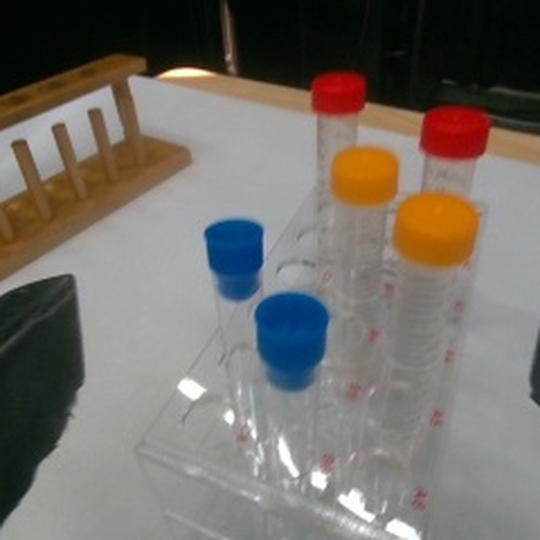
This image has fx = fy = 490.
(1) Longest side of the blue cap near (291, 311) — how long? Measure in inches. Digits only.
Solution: 0.8
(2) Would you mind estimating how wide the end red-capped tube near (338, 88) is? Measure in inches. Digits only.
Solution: 0.8
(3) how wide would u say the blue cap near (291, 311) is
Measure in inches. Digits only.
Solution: 0.6
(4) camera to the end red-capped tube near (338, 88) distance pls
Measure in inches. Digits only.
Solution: 7.2
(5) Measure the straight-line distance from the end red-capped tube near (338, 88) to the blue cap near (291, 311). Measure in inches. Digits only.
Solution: 4.3
